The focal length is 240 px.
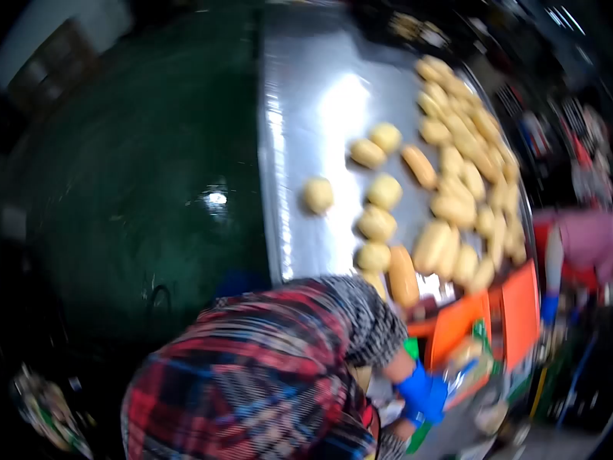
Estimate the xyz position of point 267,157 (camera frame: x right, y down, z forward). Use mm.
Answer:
(-100, -185, 576)

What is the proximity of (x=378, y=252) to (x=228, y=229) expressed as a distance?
107.0cm

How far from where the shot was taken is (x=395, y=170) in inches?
25.52

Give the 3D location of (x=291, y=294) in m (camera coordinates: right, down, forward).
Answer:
(-0.015, 0.065, 0.230)

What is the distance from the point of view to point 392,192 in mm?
577

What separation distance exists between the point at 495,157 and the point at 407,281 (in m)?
0.664

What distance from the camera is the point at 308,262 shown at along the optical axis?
0.554 meters

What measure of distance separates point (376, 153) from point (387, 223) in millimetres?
189

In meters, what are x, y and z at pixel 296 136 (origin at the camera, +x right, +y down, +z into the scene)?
(-0.029, -0.270, 0.649)

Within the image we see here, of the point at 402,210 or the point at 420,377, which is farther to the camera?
the point at 402,210

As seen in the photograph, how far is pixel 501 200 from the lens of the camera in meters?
0.639

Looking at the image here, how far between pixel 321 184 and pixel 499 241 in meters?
0.654

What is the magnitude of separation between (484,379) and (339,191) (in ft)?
5.391

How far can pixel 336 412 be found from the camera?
0.122m

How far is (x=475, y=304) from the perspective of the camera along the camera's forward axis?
18.90 inches

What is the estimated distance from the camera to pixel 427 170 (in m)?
0.627

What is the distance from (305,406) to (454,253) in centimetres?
60.5

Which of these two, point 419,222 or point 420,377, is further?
point 419,222

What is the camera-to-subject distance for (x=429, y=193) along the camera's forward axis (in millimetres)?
633

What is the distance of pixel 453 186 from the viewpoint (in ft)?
1.908

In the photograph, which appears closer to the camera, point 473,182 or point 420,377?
point 420,377
